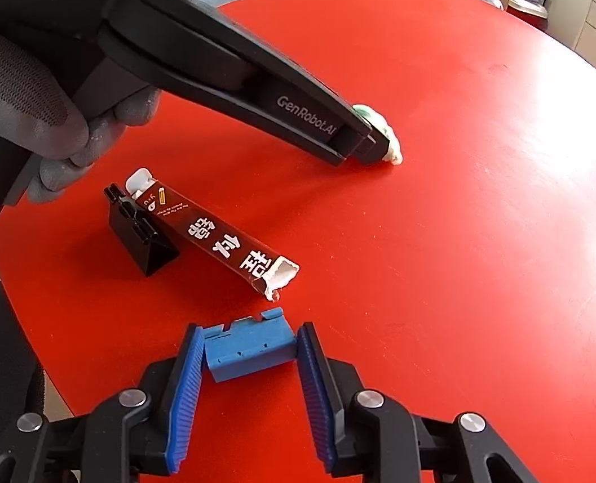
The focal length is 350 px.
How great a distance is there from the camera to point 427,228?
0.546 ft

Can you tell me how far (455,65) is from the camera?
0.269 metres

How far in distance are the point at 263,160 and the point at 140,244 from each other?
8.0 centimetres

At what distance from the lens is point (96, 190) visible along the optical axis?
16.9cm

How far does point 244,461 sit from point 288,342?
4.8 cm

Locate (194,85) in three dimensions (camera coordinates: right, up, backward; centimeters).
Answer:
(-2.4, 3.8, -7.6)

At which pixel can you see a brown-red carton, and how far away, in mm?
[215, 236], 139 mm

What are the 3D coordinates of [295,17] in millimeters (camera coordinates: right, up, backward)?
(6, 229, -303)

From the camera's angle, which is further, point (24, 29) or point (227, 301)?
point (227, 301)

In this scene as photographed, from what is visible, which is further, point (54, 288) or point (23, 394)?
point (23, 394)

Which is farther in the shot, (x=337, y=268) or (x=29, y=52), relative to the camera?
(x=337, y=268)

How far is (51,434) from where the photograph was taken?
5.6cm

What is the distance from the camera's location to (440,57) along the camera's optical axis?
27.3 cm

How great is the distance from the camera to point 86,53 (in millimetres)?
71

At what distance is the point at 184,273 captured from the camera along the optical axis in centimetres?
14.6

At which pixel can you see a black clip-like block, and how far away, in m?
(141, 245), 0.141 m

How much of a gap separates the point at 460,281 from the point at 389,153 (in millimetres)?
76

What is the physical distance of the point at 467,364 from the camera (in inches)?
5.11

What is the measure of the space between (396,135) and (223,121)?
0.108 m

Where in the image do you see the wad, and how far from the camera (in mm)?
(385,127), 177 mm
